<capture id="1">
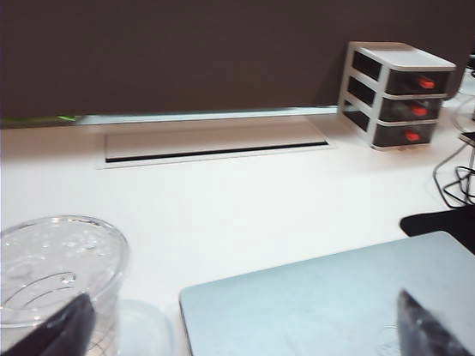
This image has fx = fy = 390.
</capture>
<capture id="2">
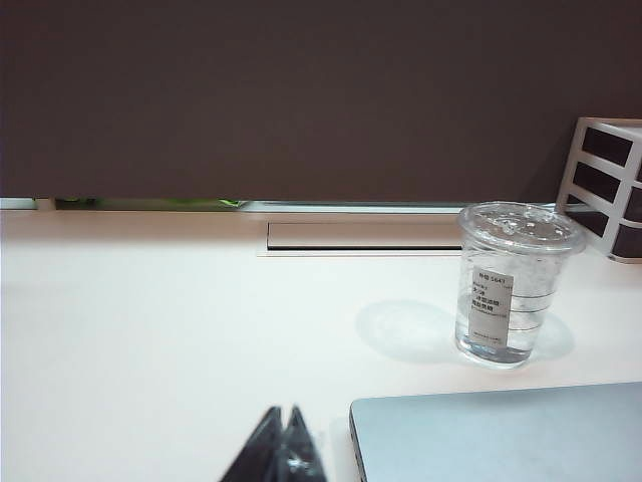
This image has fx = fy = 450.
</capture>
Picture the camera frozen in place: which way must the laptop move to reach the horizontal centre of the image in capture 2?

Left

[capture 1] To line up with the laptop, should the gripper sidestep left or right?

Right

